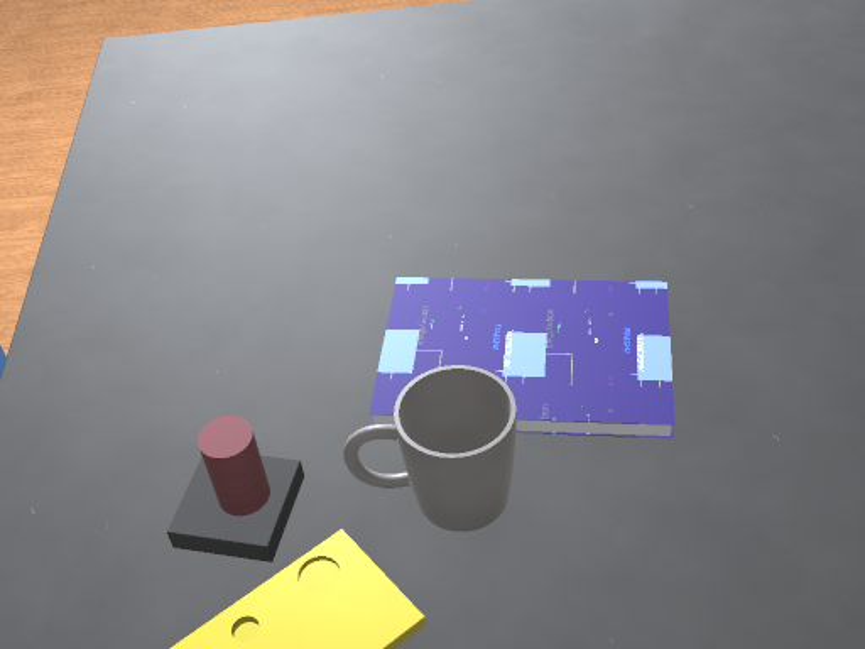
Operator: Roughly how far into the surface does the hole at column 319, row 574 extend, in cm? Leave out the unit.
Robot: 0.5
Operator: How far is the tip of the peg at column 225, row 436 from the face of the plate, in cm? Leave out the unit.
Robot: 6.4
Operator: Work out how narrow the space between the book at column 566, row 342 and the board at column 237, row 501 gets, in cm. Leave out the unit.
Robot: 6.4
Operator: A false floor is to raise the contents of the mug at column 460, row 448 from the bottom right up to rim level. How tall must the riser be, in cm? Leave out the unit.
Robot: 8.6
